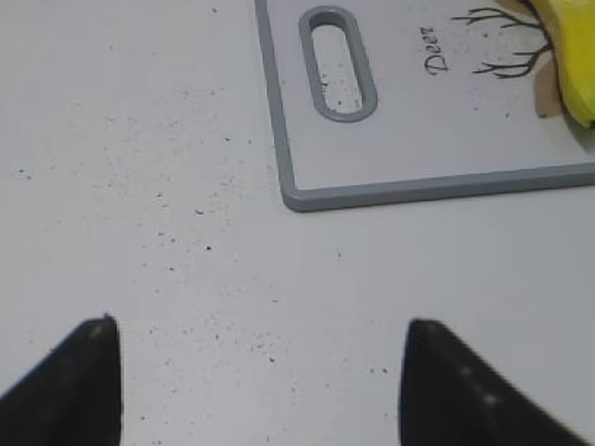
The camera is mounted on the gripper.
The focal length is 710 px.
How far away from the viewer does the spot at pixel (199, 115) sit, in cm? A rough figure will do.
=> 45
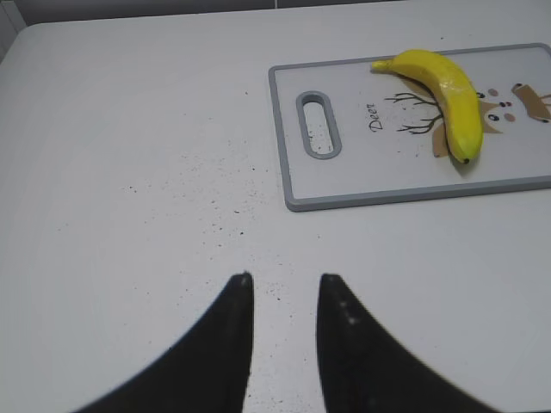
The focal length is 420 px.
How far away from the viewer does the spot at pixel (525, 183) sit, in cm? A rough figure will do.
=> 41
